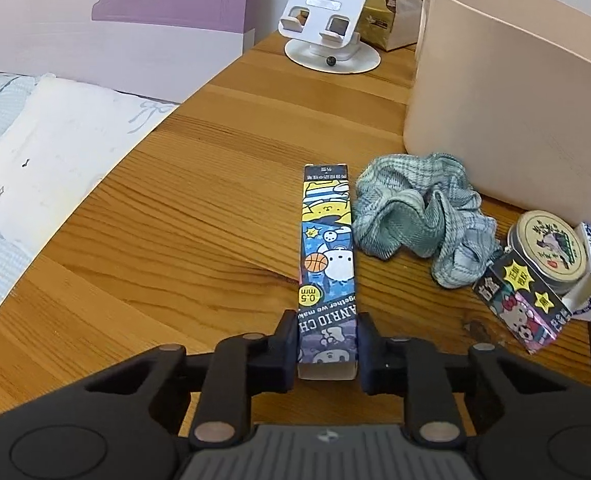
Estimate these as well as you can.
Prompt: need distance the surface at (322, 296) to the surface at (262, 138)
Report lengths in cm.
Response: 14.6 centimetres

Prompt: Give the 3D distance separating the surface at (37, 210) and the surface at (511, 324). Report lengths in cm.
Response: 72.8 centimetres

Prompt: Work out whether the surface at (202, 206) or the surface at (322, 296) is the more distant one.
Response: The surface at (202, 206)

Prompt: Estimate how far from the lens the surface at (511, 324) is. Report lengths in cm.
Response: 16.7 centimetres

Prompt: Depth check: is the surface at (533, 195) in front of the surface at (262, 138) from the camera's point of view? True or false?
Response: True

